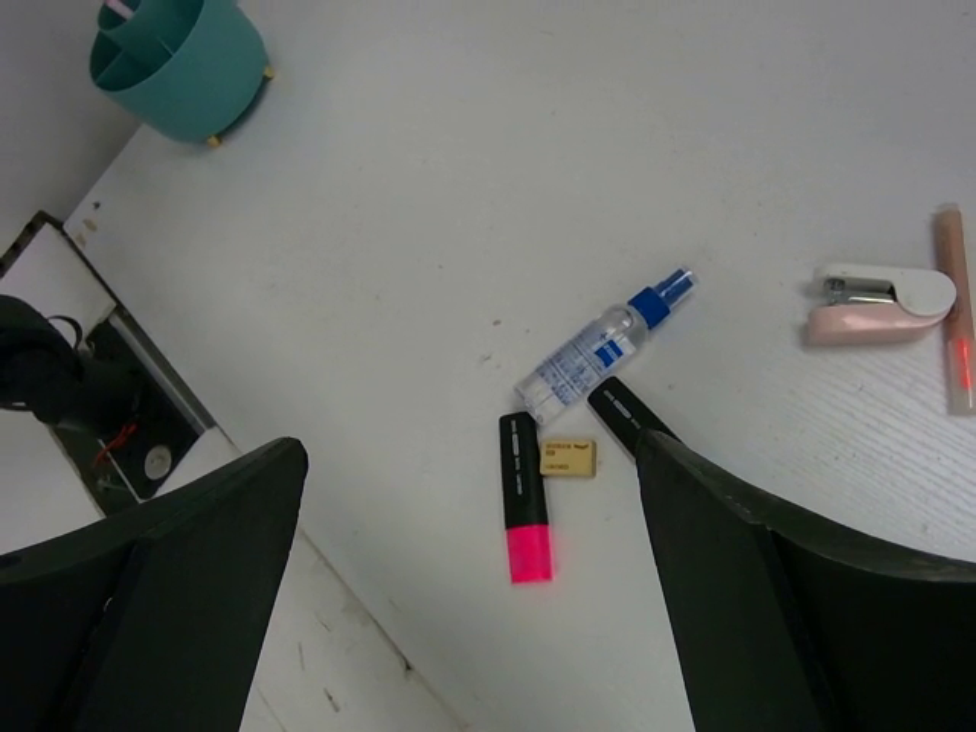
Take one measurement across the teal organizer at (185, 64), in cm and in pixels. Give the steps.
True size ≈ 16.3 cm
Opposite edges: (90, 72), (272, 72)
Size in pixels = 272 − 90 = 182 px
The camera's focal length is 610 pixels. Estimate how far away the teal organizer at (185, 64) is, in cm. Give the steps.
Distance from the camera = focal length × true size / size in pixels = 610 × 16.3 / 182 = 54.6 cm
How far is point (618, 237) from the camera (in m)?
0.411
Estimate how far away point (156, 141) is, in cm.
65.0
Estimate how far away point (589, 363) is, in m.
0.378
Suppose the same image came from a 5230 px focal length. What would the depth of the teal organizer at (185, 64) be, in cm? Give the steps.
Distance from the camera = focal length × true size / size in pixels = 5230 × 16.3 / 182 = 468.4 cm
